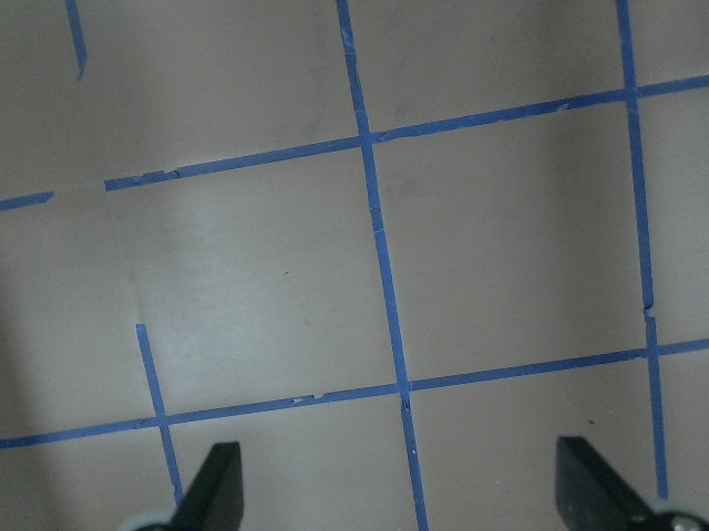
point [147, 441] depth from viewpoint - 528 millimetres
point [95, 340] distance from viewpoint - 513 millimetres
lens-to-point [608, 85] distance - 454 millimetres
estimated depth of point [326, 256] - 490 millimetres
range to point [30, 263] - 504 millimetres
